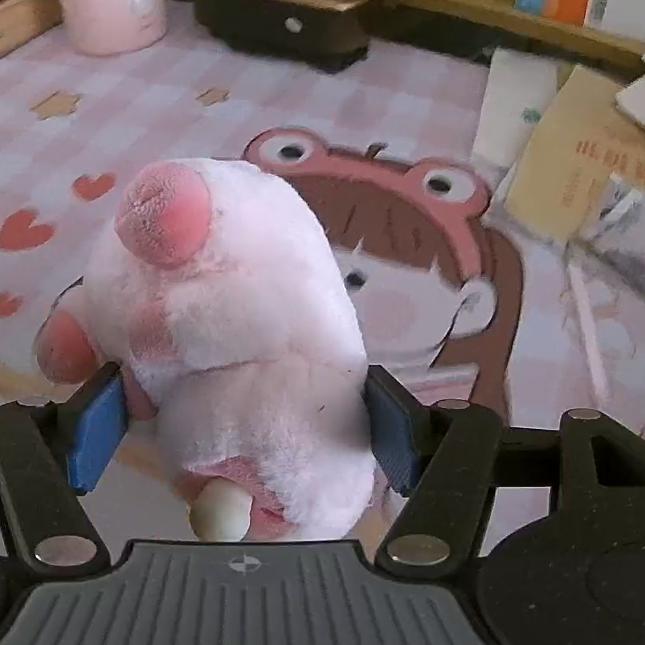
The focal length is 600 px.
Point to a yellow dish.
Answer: not in view
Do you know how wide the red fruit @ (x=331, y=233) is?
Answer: no red fruit in this image
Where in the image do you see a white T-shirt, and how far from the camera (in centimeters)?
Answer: not in this picture
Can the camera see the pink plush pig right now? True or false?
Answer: true
